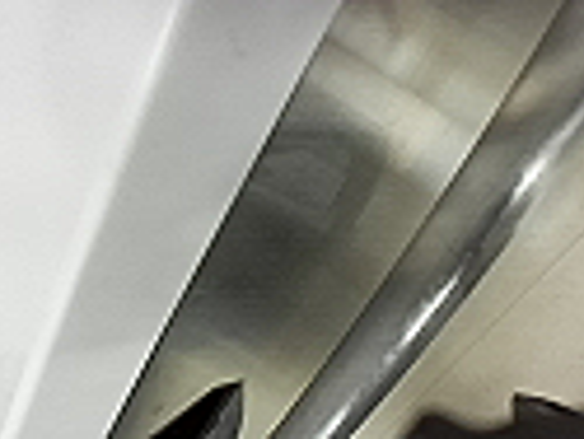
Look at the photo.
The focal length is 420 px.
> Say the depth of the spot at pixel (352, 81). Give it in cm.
11.9
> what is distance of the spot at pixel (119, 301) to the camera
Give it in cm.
12.2
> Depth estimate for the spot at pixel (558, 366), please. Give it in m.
0.838
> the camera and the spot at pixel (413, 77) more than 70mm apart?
yes
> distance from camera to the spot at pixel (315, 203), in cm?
14.1
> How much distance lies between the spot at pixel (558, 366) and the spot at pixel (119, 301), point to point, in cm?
97.1
